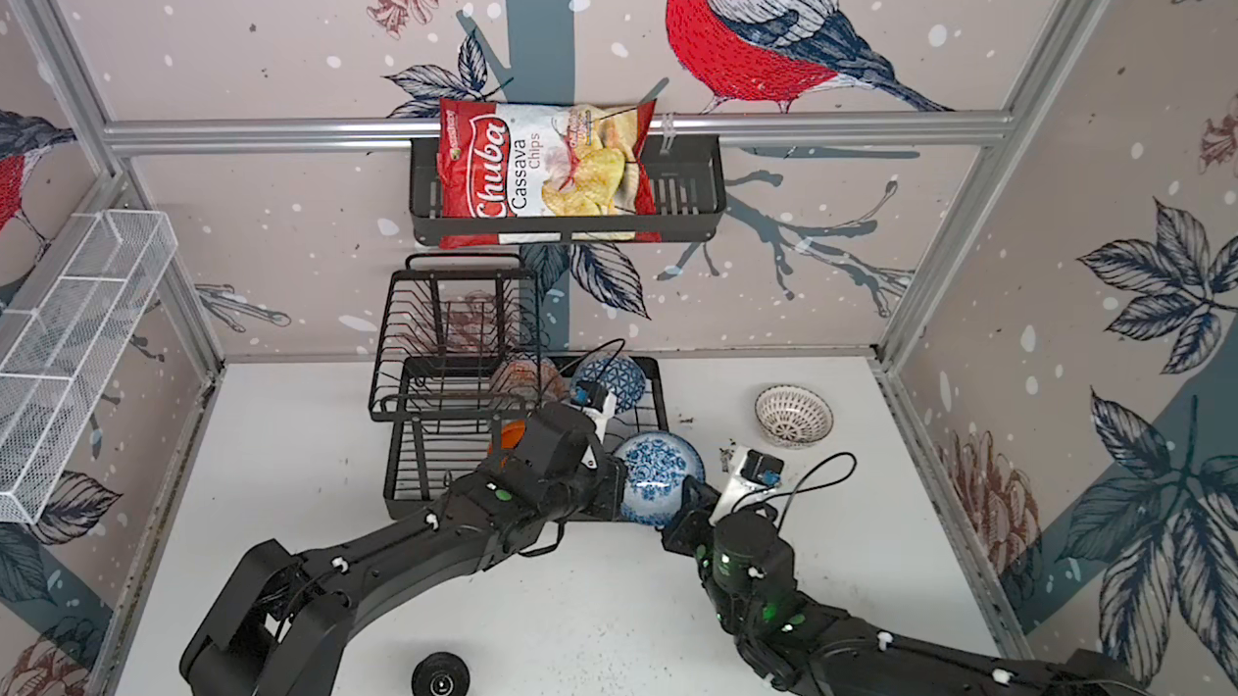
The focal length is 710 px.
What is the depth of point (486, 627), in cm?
91.9
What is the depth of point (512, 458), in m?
0.695
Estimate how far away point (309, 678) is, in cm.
47.4
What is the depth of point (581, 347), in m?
1.288
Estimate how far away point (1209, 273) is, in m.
0.691
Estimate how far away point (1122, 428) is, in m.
0.798
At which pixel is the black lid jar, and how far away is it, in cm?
(440, 680), 76.1 cm
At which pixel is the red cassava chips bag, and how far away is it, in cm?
(586, 191), 90.6 cm
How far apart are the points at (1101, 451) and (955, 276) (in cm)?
40.2
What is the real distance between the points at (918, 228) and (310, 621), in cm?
108.4
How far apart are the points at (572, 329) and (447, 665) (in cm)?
67.8
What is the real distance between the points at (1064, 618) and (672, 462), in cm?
54.5
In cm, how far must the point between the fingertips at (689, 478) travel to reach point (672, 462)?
2.9
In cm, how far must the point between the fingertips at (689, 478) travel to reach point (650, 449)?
5.8
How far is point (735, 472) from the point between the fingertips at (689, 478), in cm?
10.9
